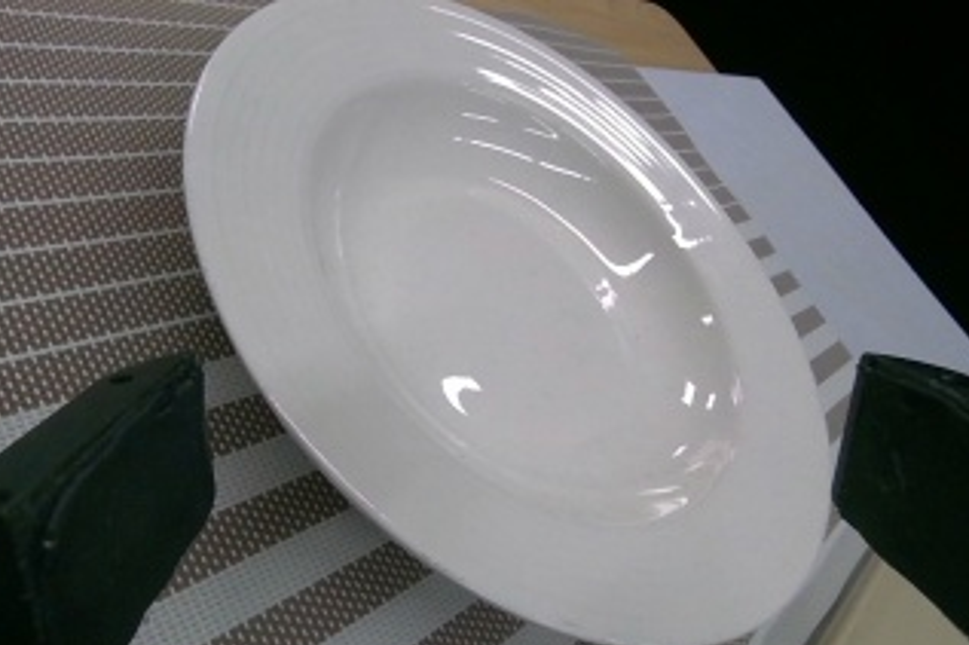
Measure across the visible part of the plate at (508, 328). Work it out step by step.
Actual size ≈ 19.7 cm
Edges: (226, 39), (788, 601)
Apparent size = √((788 − 226)² + (601 − 39)²) = 795 px
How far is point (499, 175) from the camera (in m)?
0.238
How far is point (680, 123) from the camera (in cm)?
38.6
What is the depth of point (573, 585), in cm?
13.8
